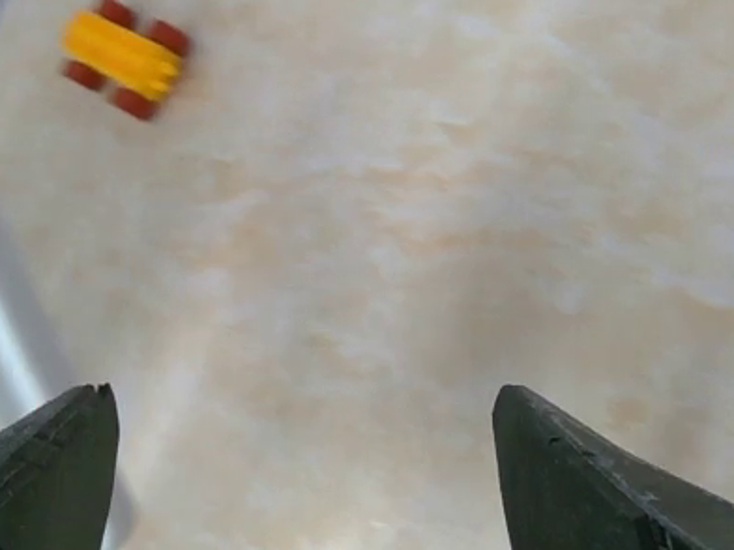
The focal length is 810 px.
Question: Who is nearer to the camera, the spot at pixel [182, 416] or the spot at pixel [528, 502]?
Options: the spot at pixel [528, 502] | the spot at pixel [182, 416]
Answer: the spot at pixel [528, 502]

Question: Could you work out the distance between the spot at pixel [330, 85] and the spot at pixel [450, 19]?
Options: 21 cm | 7 cm | 13 cm
Answer: 7 cm

Question: Find the depth of the spot at pixel [450, 19].
Options: 20 cm | 62 cm | 29 cm | 42 cm
Answer: 42 cm

Question: Find the distance between the spot at pixel [450, 347] and the camera.
Options: 38 cm | 77 cm
Answer: 38 cm

Question: distance from camera to the spot at pixel [482, 105]?
Options: 40 cm | 181 cm | 85 cm | 385 cm
Answer: 40 cm

Question: how far apart the spot at pixel [182, 416] and the spot at pixel [528, 502]
Options: 18 cm | 9 cm | 35 cm
Answer: 35 cm

